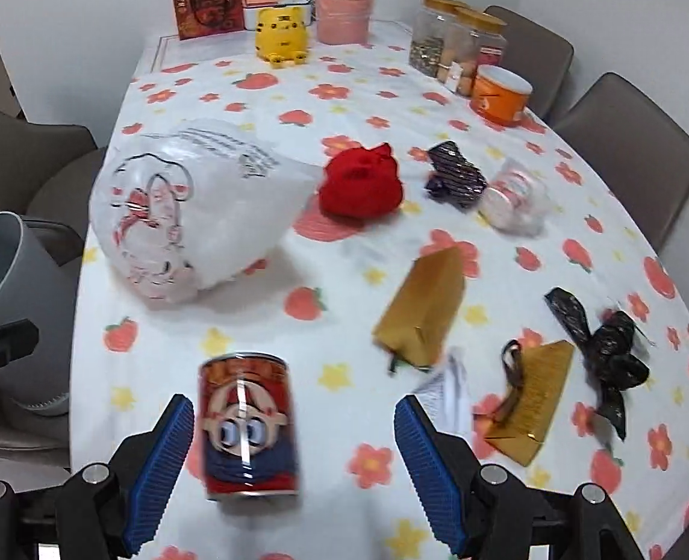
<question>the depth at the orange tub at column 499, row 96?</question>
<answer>In camera coordinates, the orange tub at column 499, row 96 has a depth of 55.4 cm.</answer>
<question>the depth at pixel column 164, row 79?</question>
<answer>In camera coordinates, pixel column 164, row 79 has a depth of 62.2 cm.</answer>
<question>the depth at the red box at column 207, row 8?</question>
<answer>In camera coordinates, the red box at column 207, row 8 has a depth of 74.8 cm.</answer>
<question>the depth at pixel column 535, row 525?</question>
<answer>In camera coordinates, pixel column 535, row 525 has a depth of 6.6 cm.</answer>
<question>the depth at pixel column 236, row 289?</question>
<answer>In camera coordinates, pixel column 236, row 289 has a depth of 33.4 cm.</answer>
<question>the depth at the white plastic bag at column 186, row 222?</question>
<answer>In camera coordinates, the white plastic bag at column 186, row 222 has a depth of 23.3 cm.</answer>
